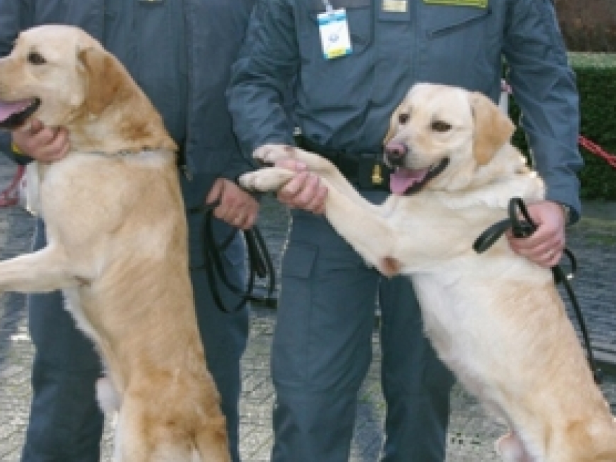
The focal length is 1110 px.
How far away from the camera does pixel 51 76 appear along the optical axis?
138 inches

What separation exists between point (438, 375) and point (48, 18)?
5.82 feet

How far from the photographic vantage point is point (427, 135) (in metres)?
3.39

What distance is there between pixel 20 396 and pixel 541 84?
315cm

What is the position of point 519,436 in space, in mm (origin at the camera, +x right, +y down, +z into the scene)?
(664, 645, 3459)

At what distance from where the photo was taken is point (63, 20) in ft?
12.1

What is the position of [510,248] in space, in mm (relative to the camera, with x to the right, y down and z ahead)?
(653, 58, 3545)

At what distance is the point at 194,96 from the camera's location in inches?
149

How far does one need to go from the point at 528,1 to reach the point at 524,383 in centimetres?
123

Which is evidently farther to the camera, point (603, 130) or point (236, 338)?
point (603, 130)

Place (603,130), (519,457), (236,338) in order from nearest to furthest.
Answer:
1. (519,457)
2. (236,338)
3. (603,130)

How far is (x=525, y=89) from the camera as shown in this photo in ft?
12.3

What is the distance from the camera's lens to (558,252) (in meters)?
3.53

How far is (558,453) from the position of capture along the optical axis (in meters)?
3.32

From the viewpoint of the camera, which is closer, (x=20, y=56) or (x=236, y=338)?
(x=20, y=56)

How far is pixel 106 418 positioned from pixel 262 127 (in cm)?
127

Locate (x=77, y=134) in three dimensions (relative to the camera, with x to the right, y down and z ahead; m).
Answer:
(-0.75, -0.32, 3.62)

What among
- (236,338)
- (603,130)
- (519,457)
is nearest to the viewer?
(519,457)

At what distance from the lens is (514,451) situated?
350 centimetres

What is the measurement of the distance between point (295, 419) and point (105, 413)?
672 millimetres

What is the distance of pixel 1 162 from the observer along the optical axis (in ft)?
39.6

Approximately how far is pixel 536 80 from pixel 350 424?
1305 millimetres

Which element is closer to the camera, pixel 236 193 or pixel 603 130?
pixel 236 193
